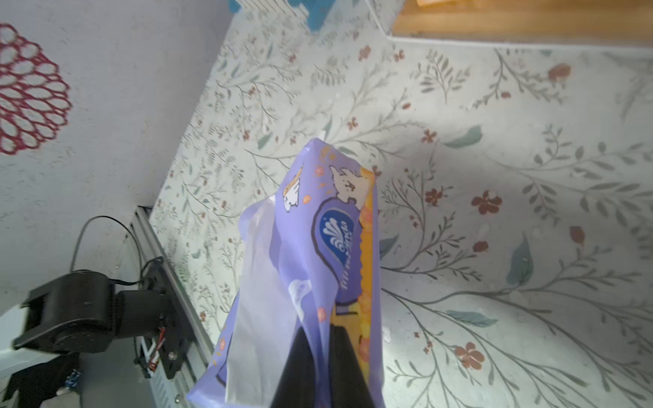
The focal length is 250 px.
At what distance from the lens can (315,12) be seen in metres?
0.329

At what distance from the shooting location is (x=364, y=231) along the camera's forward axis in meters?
0.116

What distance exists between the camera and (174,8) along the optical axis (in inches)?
20.82

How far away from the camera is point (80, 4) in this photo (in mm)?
439

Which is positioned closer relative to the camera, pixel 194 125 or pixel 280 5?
pixel 280 5

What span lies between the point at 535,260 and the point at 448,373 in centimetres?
8.9

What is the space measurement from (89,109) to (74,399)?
0.577 m

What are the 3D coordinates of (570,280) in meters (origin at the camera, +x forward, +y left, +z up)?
(0.150, -0.141, -0.041)

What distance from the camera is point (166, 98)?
577 mm

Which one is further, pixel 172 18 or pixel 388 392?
pixel 172 18

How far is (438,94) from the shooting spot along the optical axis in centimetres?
22.2

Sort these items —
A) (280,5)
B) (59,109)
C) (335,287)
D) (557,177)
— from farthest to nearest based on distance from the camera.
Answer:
(59,109) > (280,5) > (557,177) > (335,287)

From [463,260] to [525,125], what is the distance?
98 mm

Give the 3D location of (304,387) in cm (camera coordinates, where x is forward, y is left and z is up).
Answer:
(6.8, 0.6, -4.6)

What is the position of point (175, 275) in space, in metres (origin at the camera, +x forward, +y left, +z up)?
(0.428, 0.260, -0.114)

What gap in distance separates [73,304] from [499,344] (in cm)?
43.2

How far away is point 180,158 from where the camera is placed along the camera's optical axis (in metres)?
0.526

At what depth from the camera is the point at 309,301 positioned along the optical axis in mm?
88

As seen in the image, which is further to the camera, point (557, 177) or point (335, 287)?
point (557, 177)

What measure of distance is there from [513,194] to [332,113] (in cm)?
19.3

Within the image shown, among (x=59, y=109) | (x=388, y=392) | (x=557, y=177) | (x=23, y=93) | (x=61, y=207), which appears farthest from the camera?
(x=61, y=207)

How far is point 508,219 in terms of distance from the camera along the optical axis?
6.81 inches

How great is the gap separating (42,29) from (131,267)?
439 mm
